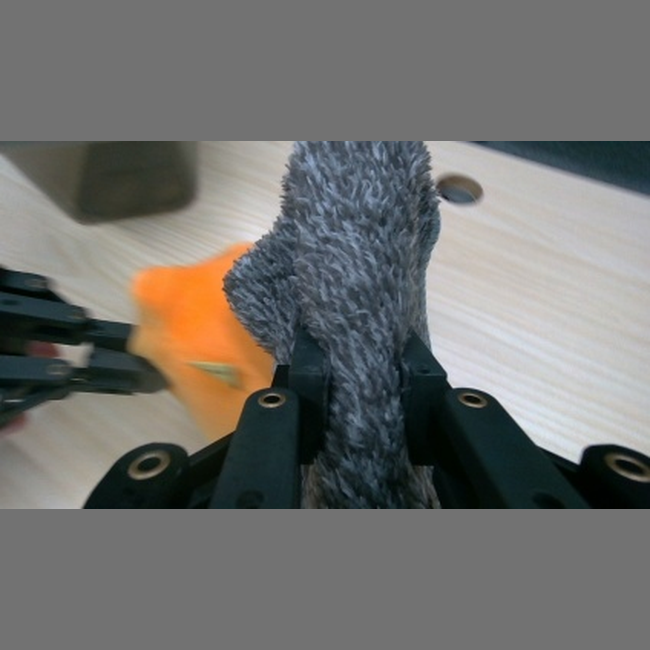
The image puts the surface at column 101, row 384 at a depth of 149 millimetres.
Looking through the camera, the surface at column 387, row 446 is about 74 millimetres away.
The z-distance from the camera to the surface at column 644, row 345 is 257 millimetres.
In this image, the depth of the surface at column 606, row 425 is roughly 226 millimetres.
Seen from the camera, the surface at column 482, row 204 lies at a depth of 336 millimetres.
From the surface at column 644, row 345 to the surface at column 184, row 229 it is 401 millimetres.
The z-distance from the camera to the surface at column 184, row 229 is 316 millimetres.
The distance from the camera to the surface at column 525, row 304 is 276 millimetres.
